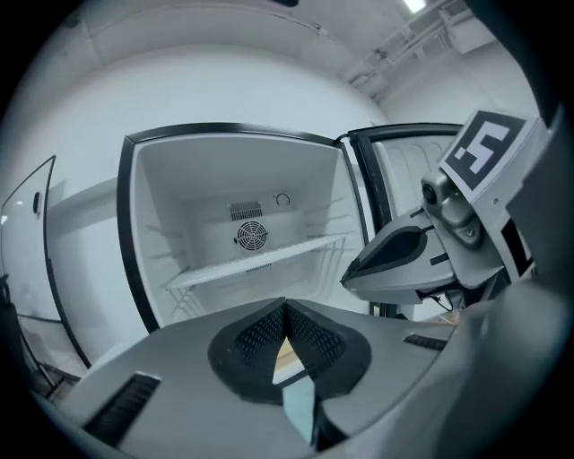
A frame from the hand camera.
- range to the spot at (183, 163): 0.18 m.
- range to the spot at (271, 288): 0.39 m.
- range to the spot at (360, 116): 0.80 m.
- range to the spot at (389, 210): 0.23 m.
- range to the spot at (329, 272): 0.38 m.
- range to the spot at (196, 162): 0.19 m.
